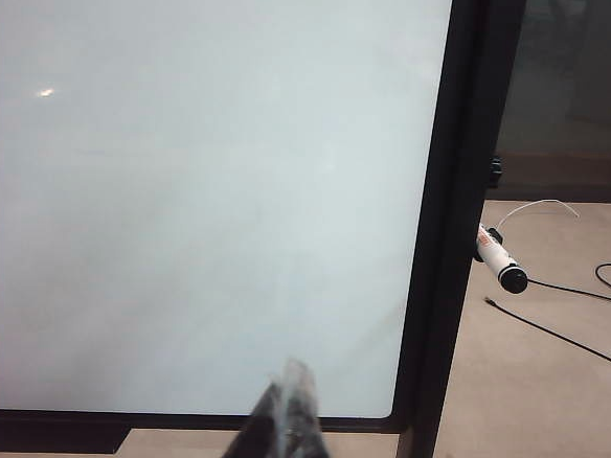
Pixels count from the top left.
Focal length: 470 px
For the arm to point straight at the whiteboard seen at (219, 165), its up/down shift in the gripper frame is 5 cm down.
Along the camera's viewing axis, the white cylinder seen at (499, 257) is 29 cm out.
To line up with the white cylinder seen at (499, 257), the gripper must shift right.
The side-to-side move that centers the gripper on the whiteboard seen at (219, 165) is 6 cm left.
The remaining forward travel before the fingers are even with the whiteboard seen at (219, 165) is 20 cm.
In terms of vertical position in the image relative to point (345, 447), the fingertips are further up.
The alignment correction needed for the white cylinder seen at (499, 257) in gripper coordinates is 11 cm right and 10 cm down.
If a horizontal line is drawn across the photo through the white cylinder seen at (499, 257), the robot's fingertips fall below it.
